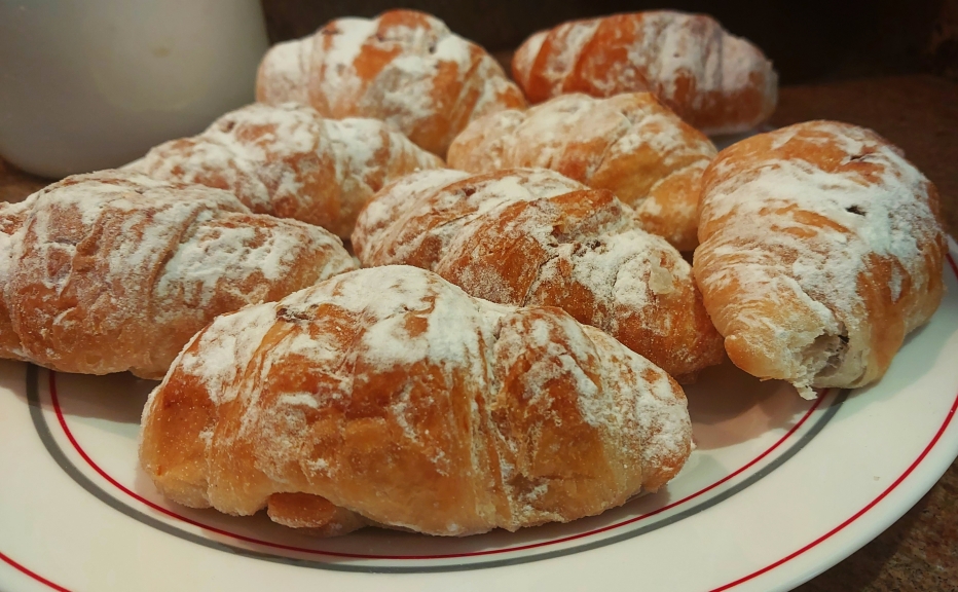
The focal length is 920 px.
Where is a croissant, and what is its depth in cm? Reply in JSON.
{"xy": [411, 414], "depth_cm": 17.8}
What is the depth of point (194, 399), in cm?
19.3
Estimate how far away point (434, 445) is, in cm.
17.7
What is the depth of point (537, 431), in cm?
18.2
